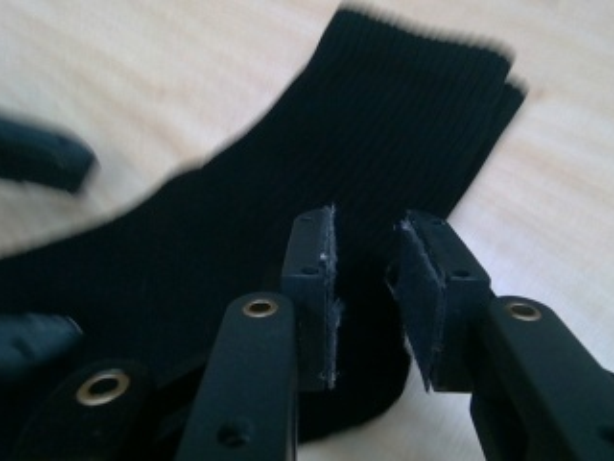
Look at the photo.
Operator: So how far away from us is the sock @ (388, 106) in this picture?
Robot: The depth is 16.0 centimeters.
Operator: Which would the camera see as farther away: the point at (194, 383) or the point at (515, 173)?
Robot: The point at (515, 173) is deeper.
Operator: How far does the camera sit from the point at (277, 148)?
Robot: Looks like 15.2 centimeters.
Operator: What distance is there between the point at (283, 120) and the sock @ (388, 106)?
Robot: It comes to 4.1 centimeters.
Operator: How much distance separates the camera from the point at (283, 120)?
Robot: Depth: 16.2 centimeters.
